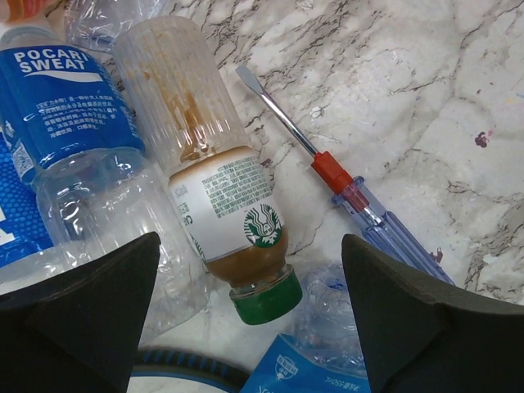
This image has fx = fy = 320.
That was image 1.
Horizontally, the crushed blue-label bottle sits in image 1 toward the left.
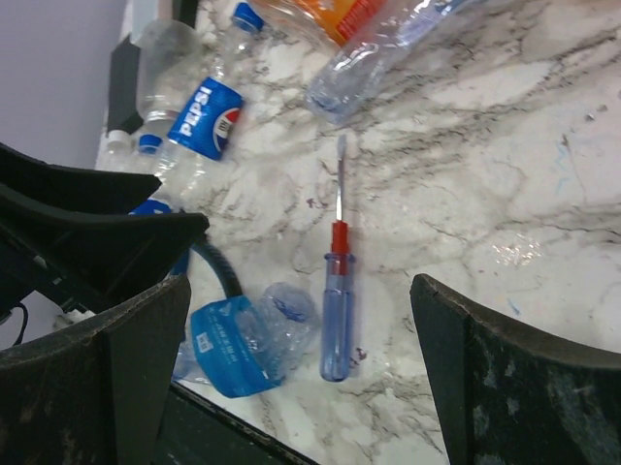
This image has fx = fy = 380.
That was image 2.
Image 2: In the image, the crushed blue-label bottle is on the left.
